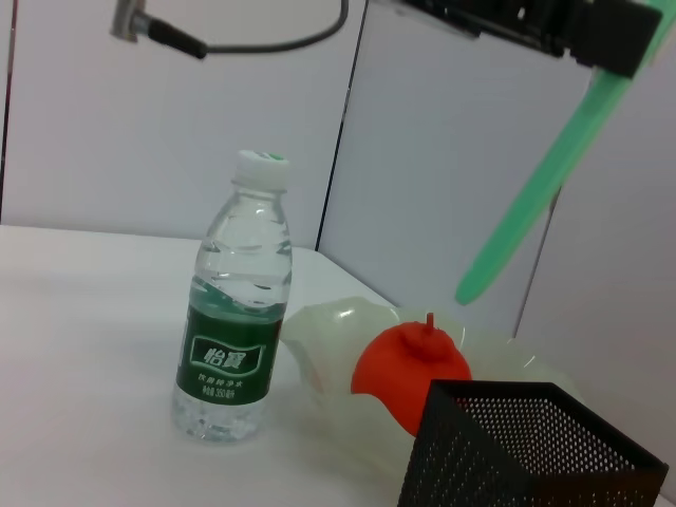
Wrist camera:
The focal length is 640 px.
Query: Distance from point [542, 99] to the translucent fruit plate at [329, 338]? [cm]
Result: Roughly 28.6cm in a straight line.
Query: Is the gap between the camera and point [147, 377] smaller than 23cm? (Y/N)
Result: N
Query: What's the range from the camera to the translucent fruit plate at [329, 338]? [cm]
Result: Maybe 51.0cm.
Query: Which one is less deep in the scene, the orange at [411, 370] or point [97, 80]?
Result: That would be the orange at [411, 370].
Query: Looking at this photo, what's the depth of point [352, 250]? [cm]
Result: The camera is 84.3cm from point [352, 250].
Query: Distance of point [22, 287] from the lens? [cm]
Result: Its depth is about 56.6cm.
